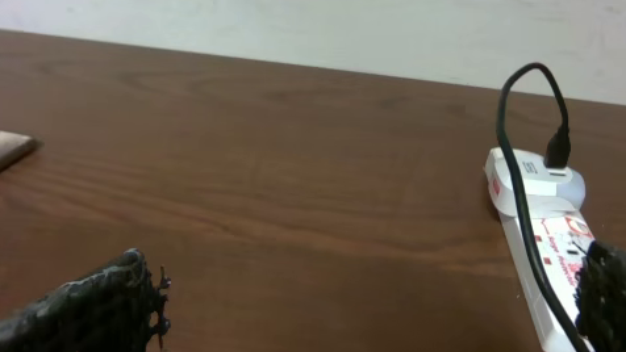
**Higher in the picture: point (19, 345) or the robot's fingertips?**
the robot's fingertips

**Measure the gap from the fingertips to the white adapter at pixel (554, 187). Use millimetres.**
283 millimetres

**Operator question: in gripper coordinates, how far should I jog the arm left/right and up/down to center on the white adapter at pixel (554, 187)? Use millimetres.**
153 millimetres right, then 105 millimetres down

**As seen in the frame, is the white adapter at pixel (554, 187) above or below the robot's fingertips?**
above

